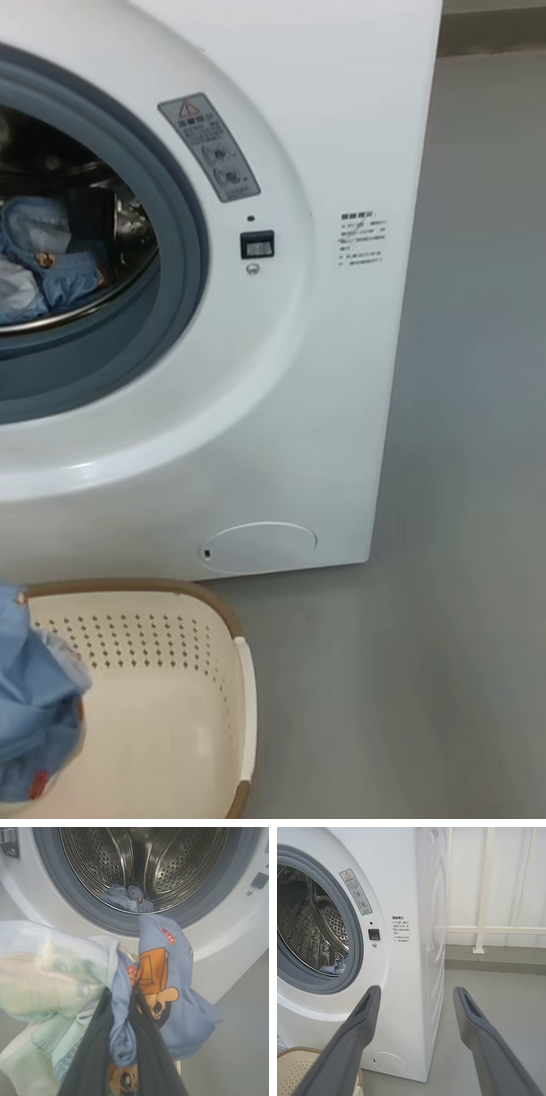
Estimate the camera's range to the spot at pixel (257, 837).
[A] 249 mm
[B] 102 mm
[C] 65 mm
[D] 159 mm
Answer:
A
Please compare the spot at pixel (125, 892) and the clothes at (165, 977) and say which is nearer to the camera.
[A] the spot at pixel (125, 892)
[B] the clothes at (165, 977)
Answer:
B
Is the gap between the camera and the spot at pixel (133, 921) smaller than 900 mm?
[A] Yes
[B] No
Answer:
A
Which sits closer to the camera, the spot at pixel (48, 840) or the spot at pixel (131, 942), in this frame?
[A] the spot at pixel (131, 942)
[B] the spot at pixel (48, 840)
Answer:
B
